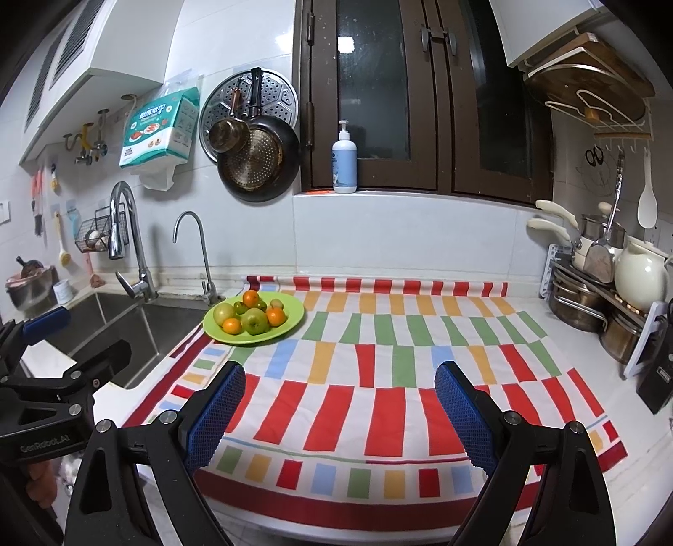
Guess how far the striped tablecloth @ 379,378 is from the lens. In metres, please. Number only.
0.373
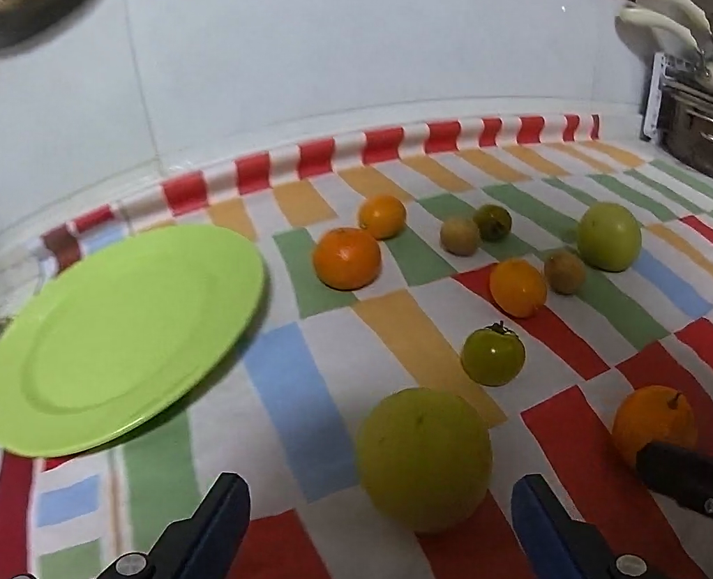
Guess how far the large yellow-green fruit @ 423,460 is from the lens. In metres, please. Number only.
0.122
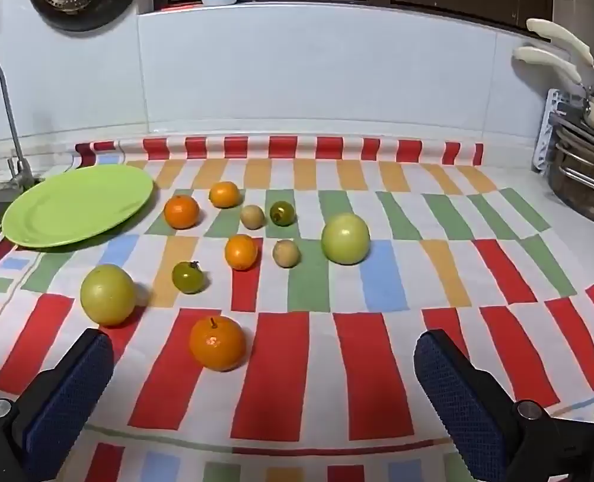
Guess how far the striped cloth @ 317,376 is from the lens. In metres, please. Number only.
0.252
